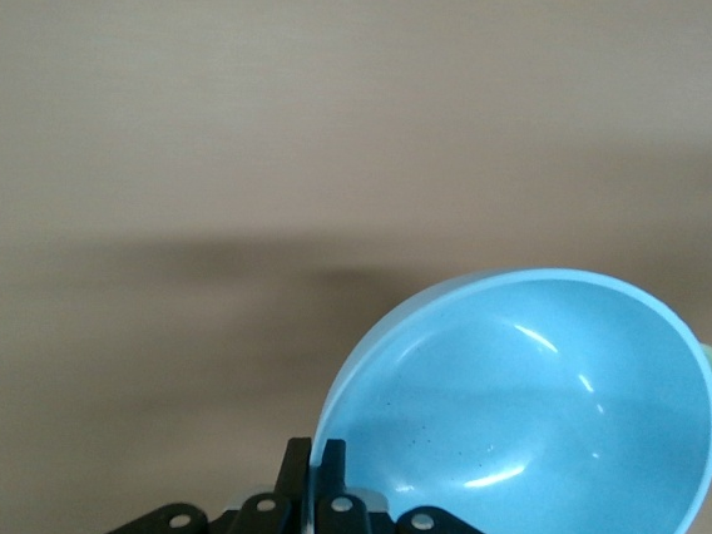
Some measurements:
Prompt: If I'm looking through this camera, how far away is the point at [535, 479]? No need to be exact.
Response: about 7 in

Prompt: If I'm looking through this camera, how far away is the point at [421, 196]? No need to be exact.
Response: about 13 in

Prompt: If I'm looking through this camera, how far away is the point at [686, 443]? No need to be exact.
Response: about 6 in

